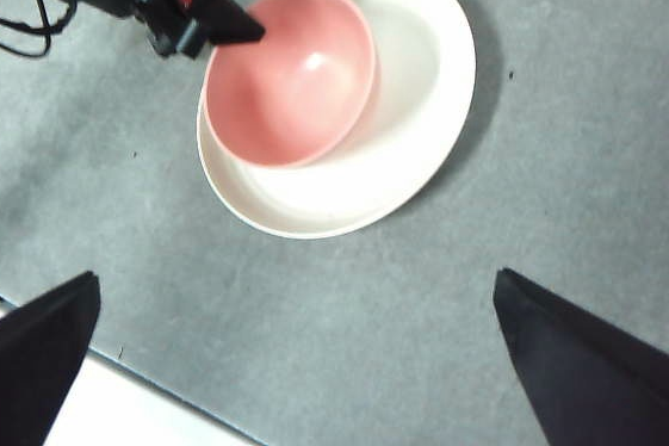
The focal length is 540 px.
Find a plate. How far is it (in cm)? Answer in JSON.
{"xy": [407, 101], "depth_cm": 34.8}
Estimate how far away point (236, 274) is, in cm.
37.1
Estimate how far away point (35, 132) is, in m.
0.532
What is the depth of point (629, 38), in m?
0.299
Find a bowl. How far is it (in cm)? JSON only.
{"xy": [289, 76], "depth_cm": 39.1}
